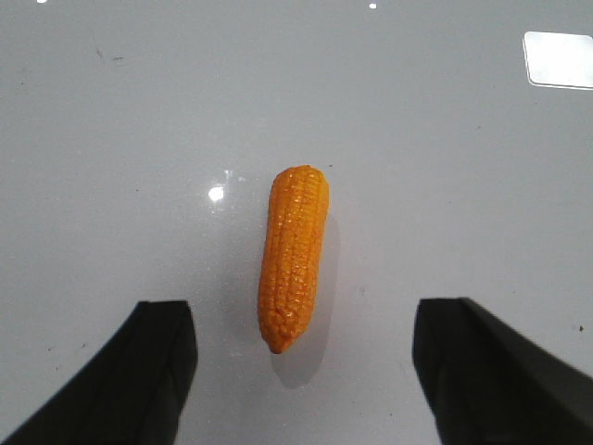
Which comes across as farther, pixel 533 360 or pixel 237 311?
pixel 237 311

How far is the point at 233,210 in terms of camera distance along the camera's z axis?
36.8cm

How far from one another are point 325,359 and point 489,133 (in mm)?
240

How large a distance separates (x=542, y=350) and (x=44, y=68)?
0.49m

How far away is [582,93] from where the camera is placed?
419mm

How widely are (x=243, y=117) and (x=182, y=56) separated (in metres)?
0.10

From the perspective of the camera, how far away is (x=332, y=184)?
1.238 feet

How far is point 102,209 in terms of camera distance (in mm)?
371

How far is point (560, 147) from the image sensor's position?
39.0cm

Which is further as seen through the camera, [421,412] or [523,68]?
[523,68]

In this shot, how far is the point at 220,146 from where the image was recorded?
1.311 ft

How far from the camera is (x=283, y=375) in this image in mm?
307

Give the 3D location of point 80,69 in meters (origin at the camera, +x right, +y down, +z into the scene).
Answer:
(-0.207, -0.139, 0.447)

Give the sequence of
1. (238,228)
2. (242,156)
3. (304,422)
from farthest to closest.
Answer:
1. (242,156)
2. (238,228)
3. (304,422)

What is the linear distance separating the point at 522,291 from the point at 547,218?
2.66 inches

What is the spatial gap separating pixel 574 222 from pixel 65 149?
423 mm

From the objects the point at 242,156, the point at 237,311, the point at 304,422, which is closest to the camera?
the point at 304,422

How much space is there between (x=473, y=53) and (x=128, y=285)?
378mm

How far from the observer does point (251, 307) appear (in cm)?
32.9

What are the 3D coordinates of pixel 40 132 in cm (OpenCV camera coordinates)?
(-22.6, -7.1, 41.0)

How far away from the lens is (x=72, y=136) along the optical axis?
1.336 feet

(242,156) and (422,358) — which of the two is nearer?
(422,358)

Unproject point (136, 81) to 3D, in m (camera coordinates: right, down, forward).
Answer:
(-0.150, -0.125, 0.438)
